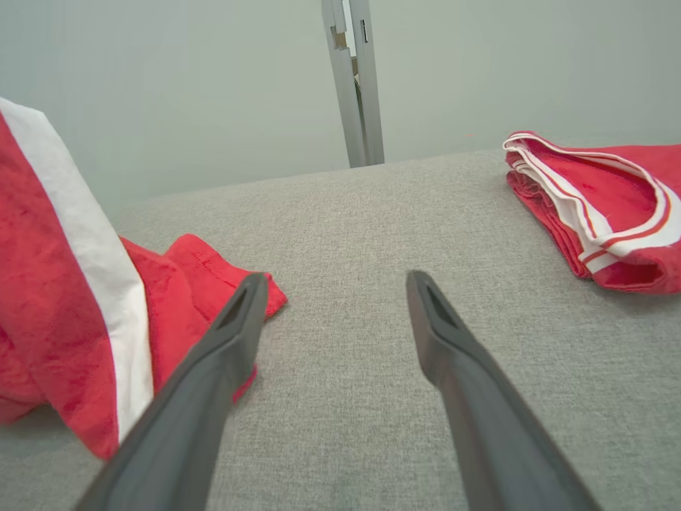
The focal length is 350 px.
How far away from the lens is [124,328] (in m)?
0.192

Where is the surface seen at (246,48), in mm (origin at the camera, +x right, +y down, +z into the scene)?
(-174, -383, 633)

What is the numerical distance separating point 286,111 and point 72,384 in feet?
2.078

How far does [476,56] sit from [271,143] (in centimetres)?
41.9

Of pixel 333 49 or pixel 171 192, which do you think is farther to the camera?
pixel 171 192

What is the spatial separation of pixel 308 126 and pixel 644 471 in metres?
0.697

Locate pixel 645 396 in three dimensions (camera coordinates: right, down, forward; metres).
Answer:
(0.144, 0.066, 0.166)

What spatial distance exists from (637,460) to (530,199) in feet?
0.663

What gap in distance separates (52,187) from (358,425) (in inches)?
8.13

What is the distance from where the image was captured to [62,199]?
0.182 metres

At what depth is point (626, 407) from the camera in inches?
6.47

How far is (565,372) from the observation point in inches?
7.13

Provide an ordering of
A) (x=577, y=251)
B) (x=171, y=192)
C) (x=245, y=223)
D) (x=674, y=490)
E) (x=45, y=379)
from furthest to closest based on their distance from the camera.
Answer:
(x=171, y=192), (x=245, y=223), (x=577, y=251), (x=45, y=379), (x=674, y=490)

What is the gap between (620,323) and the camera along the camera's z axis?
19.7 centimetres

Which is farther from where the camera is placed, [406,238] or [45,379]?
[406,238]

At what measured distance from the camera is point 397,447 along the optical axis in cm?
16.8

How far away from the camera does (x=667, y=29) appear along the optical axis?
573 millimetres

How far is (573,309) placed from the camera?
209 millimetres

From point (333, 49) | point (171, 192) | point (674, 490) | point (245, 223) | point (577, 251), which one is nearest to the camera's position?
point (674, 490)

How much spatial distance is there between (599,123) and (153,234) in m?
0.792

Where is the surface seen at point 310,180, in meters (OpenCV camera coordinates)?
(-0.038, -0.093, 0.437)

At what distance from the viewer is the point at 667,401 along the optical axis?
16.3cm

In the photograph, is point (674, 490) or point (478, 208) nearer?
point (674, 490)
